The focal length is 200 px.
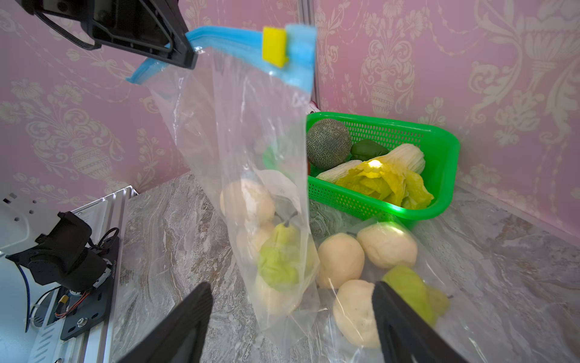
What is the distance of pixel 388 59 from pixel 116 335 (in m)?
0.77

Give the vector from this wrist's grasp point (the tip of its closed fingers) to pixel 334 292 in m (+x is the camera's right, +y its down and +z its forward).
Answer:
(0.072, 0.124, 0.238)

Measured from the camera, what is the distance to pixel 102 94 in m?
0.53

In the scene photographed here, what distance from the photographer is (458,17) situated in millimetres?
363

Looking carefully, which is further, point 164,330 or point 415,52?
point 415,52

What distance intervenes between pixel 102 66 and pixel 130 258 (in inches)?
17.48

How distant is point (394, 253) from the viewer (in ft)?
1.00

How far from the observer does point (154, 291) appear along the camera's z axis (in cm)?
38.9

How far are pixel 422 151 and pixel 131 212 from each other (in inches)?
30.35

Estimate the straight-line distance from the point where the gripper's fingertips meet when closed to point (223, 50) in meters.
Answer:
0.15

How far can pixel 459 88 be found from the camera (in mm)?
405

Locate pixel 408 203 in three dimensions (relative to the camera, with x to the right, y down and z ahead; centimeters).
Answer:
(21.6, 4.3, 37.3)

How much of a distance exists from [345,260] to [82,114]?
715mm

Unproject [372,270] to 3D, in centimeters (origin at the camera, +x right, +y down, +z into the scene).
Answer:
(14.2, 14.7, 35.0)

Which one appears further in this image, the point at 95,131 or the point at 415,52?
the point at 95,131

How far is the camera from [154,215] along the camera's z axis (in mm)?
543

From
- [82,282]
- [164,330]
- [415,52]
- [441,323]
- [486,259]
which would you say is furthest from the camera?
[415,52]

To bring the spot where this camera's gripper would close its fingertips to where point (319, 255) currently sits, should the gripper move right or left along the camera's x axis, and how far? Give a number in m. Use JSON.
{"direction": "right", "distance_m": 0.046}

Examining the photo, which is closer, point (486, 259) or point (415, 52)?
point (486, 259)

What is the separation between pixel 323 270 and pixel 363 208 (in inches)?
5.04

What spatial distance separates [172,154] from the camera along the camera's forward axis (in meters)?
0.69

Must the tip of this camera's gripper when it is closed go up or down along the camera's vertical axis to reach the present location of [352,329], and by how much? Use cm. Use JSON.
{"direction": "down", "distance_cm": 12.6}

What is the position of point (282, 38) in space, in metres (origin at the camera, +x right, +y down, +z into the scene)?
(-0.004, -0.071, 0.111)

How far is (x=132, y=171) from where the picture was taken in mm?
650

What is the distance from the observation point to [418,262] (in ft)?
1.14

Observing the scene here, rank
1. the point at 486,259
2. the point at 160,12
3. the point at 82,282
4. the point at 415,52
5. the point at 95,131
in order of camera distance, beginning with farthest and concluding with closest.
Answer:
the point at 95,131 > the point at 415,52 > the point at 82,282 > the point at 486,259 > the point at 160,12

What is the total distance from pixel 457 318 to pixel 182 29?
0.45m
